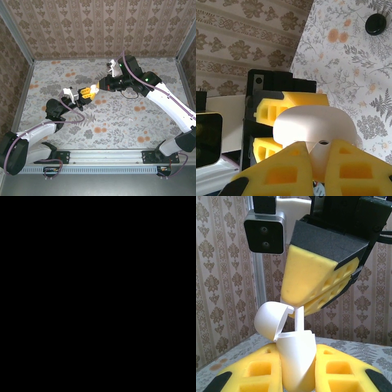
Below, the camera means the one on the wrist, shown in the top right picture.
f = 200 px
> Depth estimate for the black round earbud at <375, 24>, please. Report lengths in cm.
44.0cm
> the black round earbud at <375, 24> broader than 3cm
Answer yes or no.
Yes
